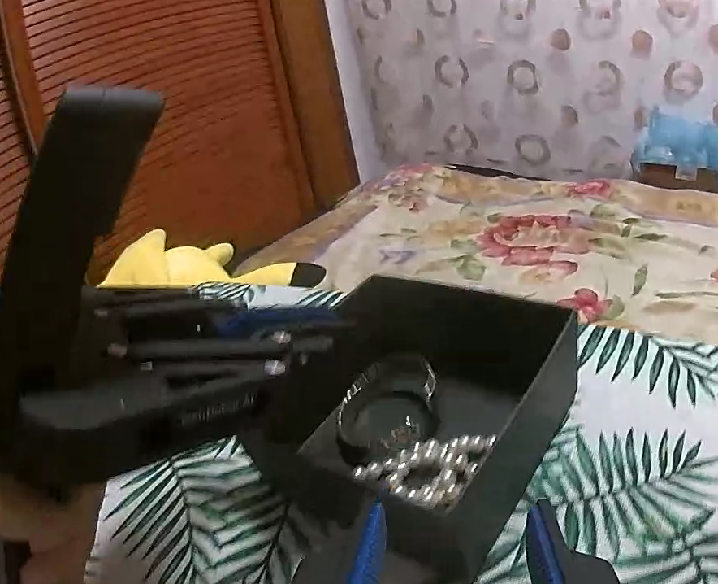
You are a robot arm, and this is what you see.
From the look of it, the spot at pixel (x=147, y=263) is 75.4 cm from the camera.
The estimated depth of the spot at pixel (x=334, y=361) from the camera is 28.4 cm.
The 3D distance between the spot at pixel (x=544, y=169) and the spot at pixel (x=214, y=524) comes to 206.8 cm.
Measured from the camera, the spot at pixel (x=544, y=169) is 200.6 cm away.
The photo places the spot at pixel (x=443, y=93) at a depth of 209.6 cm.
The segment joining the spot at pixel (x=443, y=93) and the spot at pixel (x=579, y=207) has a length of 116.7 cm.
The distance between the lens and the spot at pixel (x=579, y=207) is 116.3 cm.
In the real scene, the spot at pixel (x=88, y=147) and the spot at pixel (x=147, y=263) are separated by 70.0 cm, point to point.
